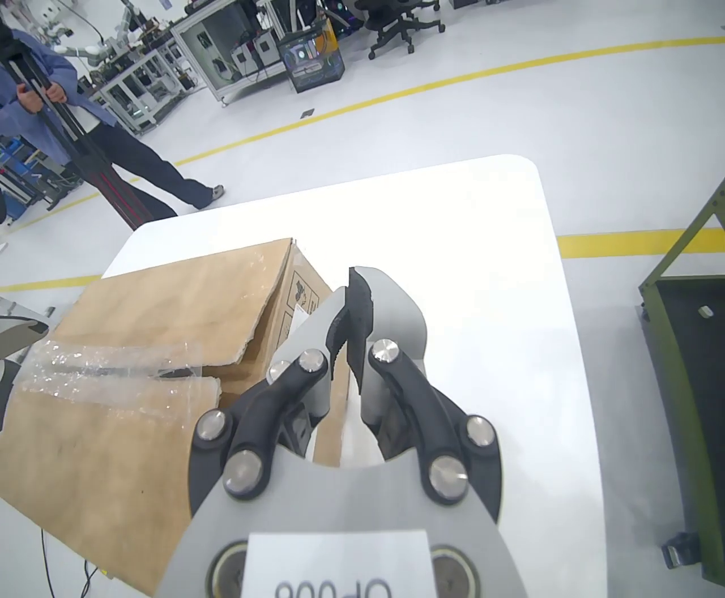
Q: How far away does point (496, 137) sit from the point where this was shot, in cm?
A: 128 centimeters
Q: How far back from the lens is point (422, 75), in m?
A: 1.83 meters
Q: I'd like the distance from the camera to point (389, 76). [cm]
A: 199 centimeters
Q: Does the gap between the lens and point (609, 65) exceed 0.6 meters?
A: yes
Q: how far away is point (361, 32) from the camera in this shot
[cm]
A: 268 centimeters
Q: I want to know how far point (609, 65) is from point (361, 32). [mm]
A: 2438 millimeters
